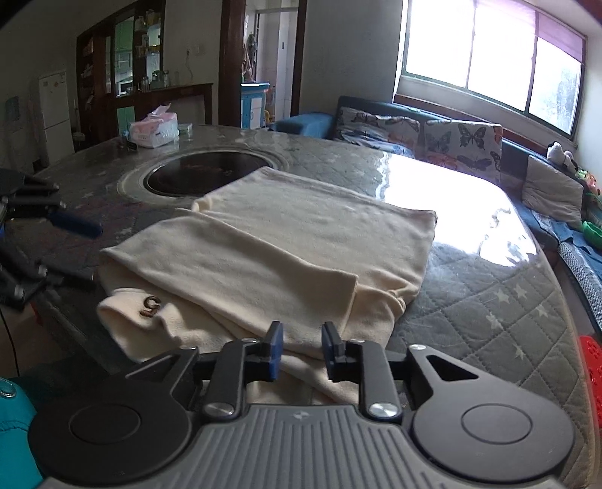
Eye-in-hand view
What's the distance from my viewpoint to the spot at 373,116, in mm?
About 1699 millimeters.
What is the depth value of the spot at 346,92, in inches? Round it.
About 73 inches.
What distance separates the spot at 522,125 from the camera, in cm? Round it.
About 177 centimeters.
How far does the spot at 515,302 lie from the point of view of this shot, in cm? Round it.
About 23 centimeters.
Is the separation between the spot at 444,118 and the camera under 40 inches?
No.
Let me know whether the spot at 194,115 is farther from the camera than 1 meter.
Yes.
